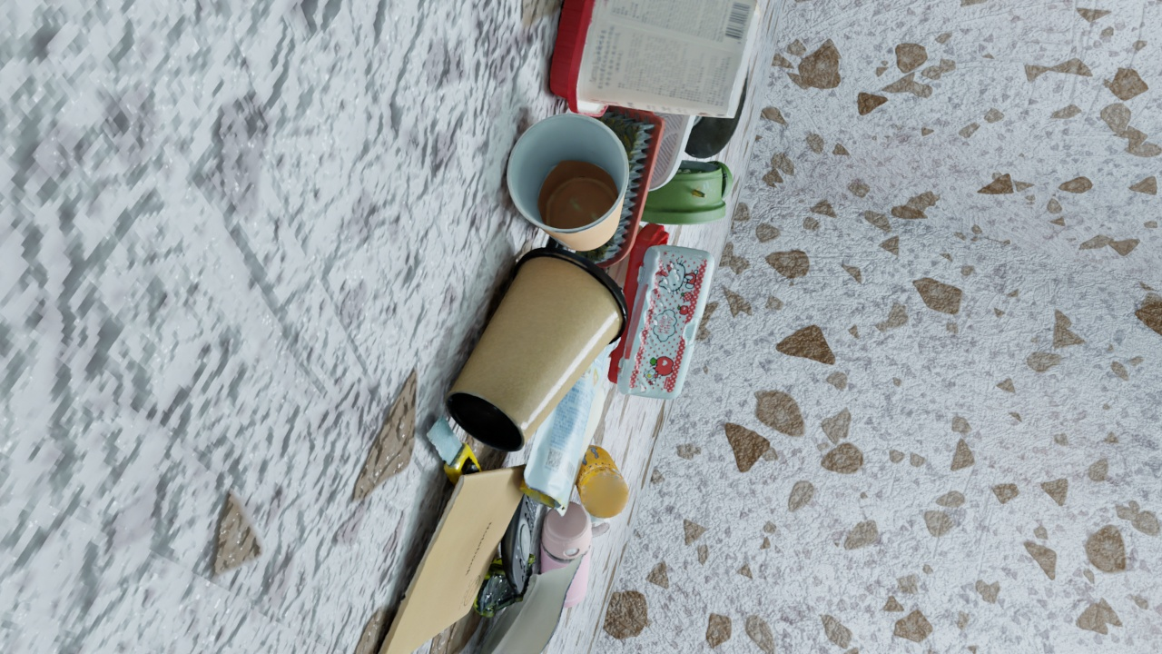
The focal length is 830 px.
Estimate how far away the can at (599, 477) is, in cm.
104.9
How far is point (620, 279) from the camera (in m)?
1.005
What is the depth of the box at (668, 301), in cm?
98.5
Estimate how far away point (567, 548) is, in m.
1.049
